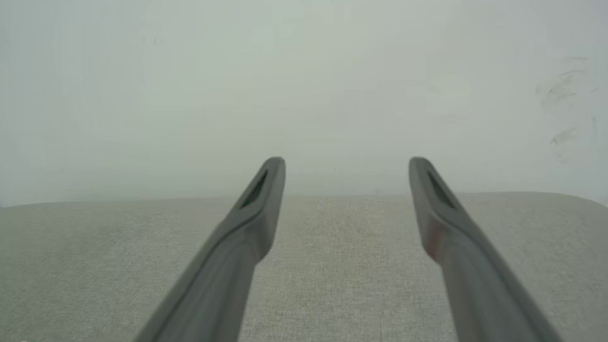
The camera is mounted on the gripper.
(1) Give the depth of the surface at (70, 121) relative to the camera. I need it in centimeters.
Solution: About 74.5 centimeters
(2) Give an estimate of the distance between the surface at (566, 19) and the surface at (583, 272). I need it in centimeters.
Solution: About 41.1 centimeters
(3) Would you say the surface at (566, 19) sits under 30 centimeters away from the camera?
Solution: No
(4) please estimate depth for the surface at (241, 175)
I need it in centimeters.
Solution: About 69.9 centimeters
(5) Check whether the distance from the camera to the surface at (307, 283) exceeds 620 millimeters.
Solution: No
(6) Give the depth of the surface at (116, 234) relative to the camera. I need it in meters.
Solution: About 0.471 meters
